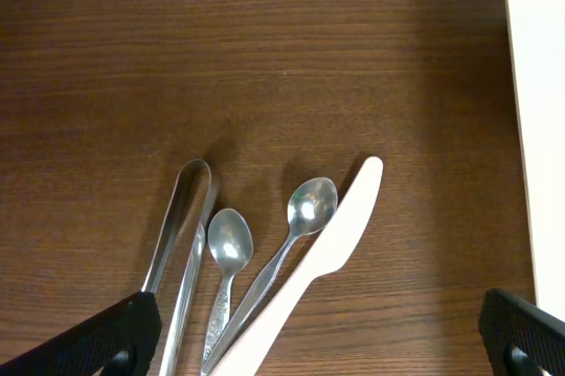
| fingers to the larger spoon at 312,204 forward along the gripper's axis | 103 mm |
| distance from fingertips to the small spoon at 229,242 | 113 mm |
| the white plastic knife at 337,240 depth | 208 mm |
